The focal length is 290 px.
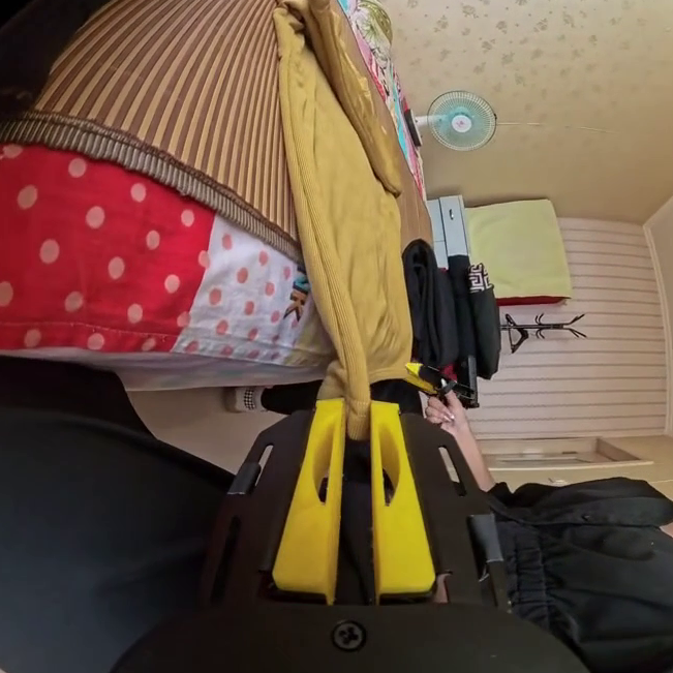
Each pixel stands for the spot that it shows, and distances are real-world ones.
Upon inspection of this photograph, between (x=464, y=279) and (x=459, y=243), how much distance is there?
253.7 cm

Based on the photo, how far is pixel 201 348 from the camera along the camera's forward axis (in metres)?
0.231

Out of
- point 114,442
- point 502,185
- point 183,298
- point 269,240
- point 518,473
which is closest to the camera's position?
point 114,442

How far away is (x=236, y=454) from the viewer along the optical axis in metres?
1.308

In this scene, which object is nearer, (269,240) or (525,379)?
(269,240)

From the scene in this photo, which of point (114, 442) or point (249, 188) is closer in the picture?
point (114, 442)

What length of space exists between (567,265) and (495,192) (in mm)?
1276

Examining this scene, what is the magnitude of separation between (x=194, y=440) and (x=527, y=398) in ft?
12.814

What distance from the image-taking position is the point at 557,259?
2.994 meters

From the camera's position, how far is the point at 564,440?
3085mm

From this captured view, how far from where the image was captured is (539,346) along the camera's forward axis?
10.946ft

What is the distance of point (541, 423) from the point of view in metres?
3.247

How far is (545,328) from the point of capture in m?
3.184

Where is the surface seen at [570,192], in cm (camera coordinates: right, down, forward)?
(291.6, -211.3, 290.5)

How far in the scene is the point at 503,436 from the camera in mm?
3419

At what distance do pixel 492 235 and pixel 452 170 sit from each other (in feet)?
3.167

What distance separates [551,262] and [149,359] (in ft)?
13.377

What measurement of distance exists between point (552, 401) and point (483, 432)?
1088 millimetres

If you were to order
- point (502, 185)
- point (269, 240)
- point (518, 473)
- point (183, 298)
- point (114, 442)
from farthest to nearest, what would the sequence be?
point (502, 185) → point (518, 473) → point (269, 240) → point (183, 298) → point (114, 442)

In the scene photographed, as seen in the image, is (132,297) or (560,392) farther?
(560,392)

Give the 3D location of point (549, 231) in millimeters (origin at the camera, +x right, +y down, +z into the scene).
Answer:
(2614, -1513, 3064)

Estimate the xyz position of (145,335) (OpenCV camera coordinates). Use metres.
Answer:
(-0.127, -0.007, 0.175)

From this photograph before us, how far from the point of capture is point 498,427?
3459 millimetres
